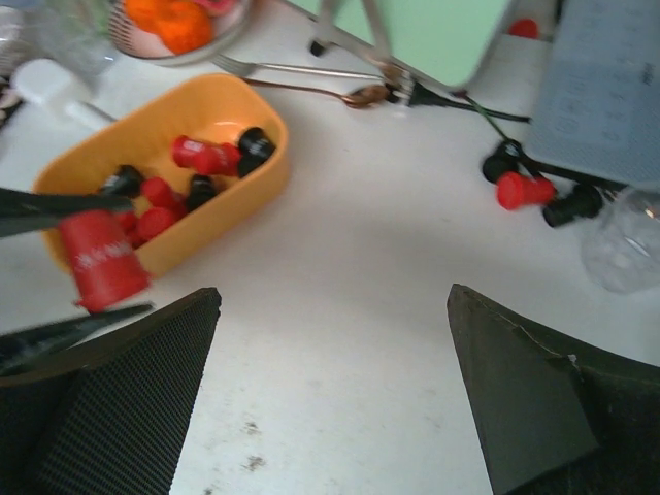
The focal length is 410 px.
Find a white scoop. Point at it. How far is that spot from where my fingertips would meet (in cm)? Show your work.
Where the fingertips would meet: at (317, 299), depth ≈ 14.9 cm
White scoop: at (42, 81), depth ≈ 50.4 cm
Forward = object depth - fingertip depth = 50.4 - 14.9 = 35.5 cm
Right of the fingertips ≈ -36.0 cm
Down from the fingertips ≈ -22.9 cm
Total distance = sqrt(forward^2 + right^2 + down^2) = sqrt(35.5^2 + (-36.0)^2 + (-22.9)^2) = 55.5 cm
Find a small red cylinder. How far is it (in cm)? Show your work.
Location: (108, 272)
Opposite edges: (75, 216), (117, 301)
Apparent span = sqrt((117 - 75)^2 + (301 - 216)^2) = 95 px
Real span ≈ 4.4 cm
Depth = focal length * real span / apparent span = 410 * 4.4 / 95 = 19.0 cm
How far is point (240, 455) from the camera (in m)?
0.325
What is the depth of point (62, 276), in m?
0.418
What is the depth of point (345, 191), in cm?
42.7
